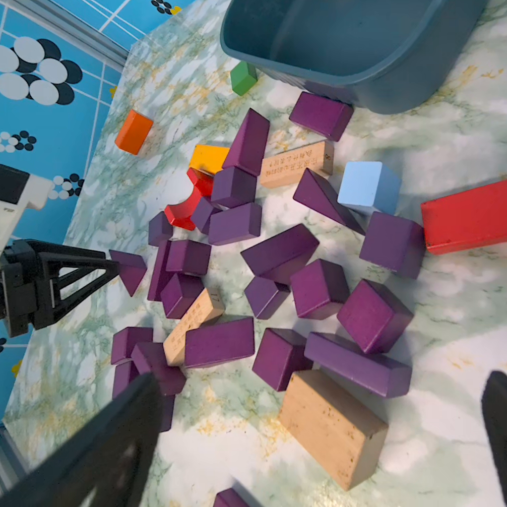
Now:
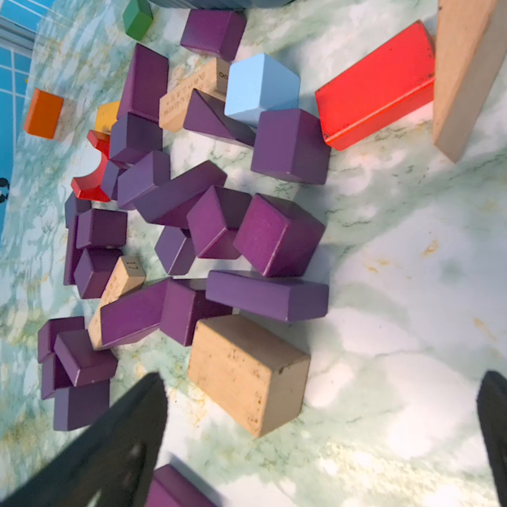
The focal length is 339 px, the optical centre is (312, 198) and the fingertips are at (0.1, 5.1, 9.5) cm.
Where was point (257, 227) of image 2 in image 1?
[362, 309]
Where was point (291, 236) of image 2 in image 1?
[391, 323]
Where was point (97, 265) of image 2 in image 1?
[185, 291]
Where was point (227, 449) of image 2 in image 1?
[295, 489]
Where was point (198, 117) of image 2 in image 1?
[308, 194]
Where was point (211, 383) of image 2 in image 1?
[303, 431]
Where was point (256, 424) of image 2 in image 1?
[347, 478]
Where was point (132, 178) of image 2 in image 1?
[227, 220]
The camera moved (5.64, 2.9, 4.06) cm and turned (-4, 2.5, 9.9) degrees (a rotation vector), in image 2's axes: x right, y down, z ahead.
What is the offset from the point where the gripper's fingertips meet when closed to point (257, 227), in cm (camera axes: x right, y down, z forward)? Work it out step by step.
In image 1: (362, 309)
Lens distortion: small
Without the rotation = (362, 309) rotated by (4, -2.5, -9.9) degrees = (362, 274)
Shift in x = 362 - 257 = 105 px
Pixels from centre = 362 - 312 = 50 px
Depth = (focal length × move right - pixels from centre × move ahead) / shift = (339 × 5.64 - 50 × 4.06) / 105 = (1911.96 - 203) / 105 = 1708.96 / 105 = 16.3 cm
Right of the camera = (x - centre x) × depth / focal length = (257 - 312) × 16.3 / 339 = -2.6 cm
Down from the camera = (y - centre y) × depth / focal length = (227 - 198) × 16.3 / 339 = 1.4 cm
Offset = (right, down, depth) - fingertips = (-2.6, 1.4, 16.3) - (0.1, 5.1, 9.5) = (-2.7, -3.7, 6.8) cm
If I closed now, would that point be between the fingertips? no
